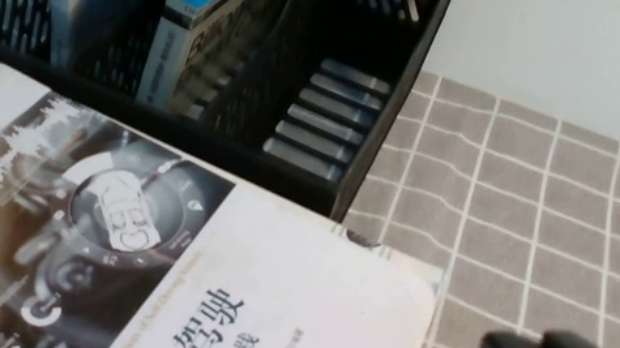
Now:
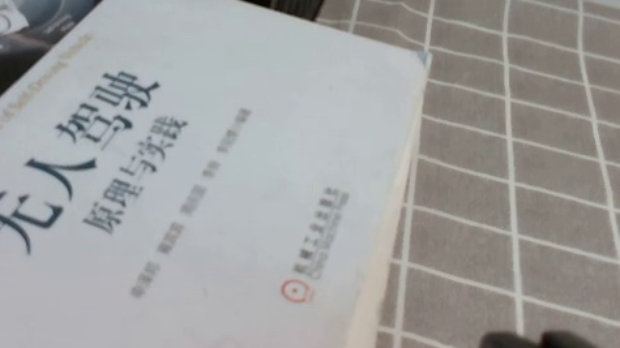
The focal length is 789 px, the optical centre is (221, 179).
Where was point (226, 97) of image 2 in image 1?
[288, 317]
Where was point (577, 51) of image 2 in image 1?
[608, 196]
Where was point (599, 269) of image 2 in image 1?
out of view
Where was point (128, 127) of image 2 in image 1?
[220, 340]
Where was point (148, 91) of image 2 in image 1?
[235, 308]
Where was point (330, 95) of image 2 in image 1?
[361, 320]
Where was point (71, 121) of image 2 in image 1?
[183, 333]
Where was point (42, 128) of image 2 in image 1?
[165, 338]
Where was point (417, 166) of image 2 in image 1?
[443, 304]
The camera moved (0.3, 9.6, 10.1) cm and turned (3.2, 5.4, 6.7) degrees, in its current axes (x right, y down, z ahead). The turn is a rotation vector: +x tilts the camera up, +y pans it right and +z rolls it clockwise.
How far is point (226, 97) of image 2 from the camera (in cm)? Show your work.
Match in image 1: (288, 317)
Lens distortion: small
Corrected for the turn = (288, 317) rotated by (-3.2, -5.4, -6.7) degrees = (232, 358)
Shift in y = 358 - 97 = 261 px
Pixels from centre = 358 - 179 = 179 px
Depth = (focal length × move down - pixels from centre × move ahead) / shift = (789 × 9.6 - 179 × 10.1) / 261 = (7574.4 - 1807.9) / 261 = 5766.5 / 261 = 22.1 cm
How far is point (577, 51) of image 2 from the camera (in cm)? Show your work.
Match in image 1: (608, 196)
Lens distortion: small
Corrected for the turn = (608, 196) rotated by (-3.2, -5.4, -6.7) degrees = (522, 199)
Shift in y = 199 - 51 = 148 px
Pixels from centre = 199 - 179 = 20 px
Depth = (focal length × move down - pixels from centre × move ahead) / shift = (789 × 9.6 - 20 × 10.1) / 148 = (7574.4 - 202) / 148 = 7372.4 / 148 = 49.8 cm
